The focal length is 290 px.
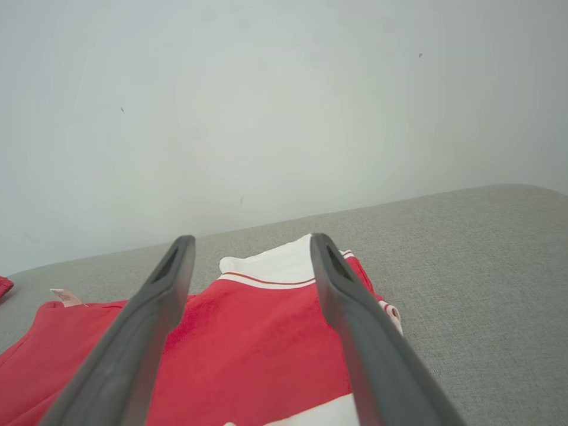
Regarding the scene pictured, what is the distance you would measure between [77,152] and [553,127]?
96.3 cm

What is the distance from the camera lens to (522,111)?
0.563 metres

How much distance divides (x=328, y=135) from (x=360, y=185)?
12.4 cm

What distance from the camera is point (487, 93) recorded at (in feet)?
1.824

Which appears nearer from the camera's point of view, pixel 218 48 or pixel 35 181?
pixel 218 48

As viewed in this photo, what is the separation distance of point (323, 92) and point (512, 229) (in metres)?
0.379

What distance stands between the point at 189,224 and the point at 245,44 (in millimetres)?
387

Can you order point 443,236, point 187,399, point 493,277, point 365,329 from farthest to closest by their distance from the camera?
point 443,236 → point 493,277 → point 187,399 → point 365,329

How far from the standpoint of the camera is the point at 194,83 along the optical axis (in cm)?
56.5

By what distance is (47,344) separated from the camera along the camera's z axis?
0.933 ft

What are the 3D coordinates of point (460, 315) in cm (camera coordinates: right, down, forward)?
(14.4, 8.4, 24.0)

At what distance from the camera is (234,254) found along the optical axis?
40.9cm

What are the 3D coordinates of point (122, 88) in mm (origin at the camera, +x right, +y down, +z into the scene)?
(-323, -249, 572)

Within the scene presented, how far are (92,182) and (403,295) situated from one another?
0.685 metres

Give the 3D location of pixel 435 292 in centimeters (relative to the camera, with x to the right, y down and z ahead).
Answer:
(13.7, 7.2, 26.7)

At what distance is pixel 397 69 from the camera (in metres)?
0.549

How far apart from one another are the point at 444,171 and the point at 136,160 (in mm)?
641

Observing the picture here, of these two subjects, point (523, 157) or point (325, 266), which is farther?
point (523, 157)

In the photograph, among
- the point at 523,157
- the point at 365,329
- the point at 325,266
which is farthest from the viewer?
the point at 523,157

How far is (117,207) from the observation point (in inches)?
26.19

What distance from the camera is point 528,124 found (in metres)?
0.570

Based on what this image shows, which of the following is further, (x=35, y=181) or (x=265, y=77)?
(x=35, y=181)

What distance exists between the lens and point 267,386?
208mm
